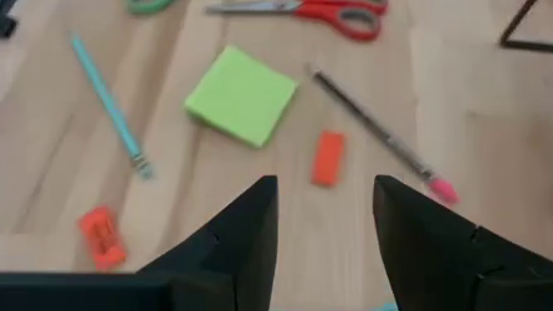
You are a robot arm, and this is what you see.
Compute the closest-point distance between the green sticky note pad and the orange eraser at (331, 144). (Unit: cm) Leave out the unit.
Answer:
3.9
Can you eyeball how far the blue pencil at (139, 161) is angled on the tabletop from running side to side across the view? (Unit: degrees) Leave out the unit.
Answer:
56
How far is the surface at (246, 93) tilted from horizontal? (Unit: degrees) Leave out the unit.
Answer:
11
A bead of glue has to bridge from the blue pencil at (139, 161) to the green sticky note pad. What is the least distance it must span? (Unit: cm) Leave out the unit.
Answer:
4.9
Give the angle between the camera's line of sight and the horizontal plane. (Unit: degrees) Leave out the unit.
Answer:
64
